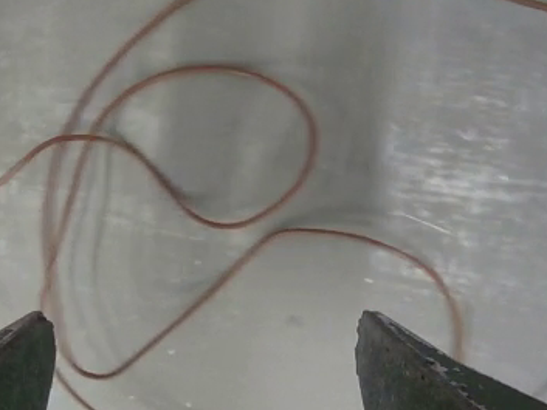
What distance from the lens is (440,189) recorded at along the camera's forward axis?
7.67 inches

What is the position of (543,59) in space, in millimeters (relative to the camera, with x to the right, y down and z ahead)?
(76, -41, 181)

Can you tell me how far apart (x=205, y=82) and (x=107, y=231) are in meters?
0.062

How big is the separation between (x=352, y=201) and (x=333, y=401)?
7.7cm

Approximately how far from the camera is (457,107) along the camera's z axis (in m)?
0.187

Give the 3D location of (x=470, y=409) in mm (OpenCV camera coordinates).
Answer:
(28, 30, 88)

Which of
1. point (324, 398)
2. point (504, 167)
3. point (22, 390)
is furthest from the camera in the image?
point (324, 398)

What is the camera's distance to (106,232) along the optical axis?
0.207 m

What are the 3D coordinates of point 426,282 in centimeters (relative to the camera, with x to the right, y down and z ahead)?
(5.0, 2.6, 20.5)

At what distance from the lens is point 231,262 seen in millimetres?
207

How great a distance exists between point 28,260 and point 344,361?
0.120 metres

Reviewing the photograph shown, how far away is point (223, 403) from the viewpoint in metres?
0.226

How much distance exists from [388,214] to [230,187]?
0.051 m

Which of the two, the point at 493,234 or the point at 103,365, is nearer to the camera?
the point at 493,234

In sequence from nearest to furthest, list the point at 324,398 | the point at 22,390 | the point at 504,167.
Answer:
1. the point at 22,390
2. the point at 504,167
3. the point at 324,398

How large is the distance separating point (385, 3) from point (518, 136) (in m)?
0.056

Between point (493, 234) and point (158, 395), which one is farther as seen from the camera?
point (158, 395)

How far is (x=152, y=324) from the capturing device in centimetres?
21.7

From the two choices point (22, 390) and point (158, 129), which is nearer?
point (22, 390)

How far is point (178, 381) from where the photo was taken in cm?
22.4

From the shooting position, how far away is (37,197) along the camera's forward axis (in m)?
0.205

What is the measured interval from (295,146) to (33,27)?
90 millimetres

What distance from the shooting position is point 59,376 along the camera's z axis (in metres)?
0.228
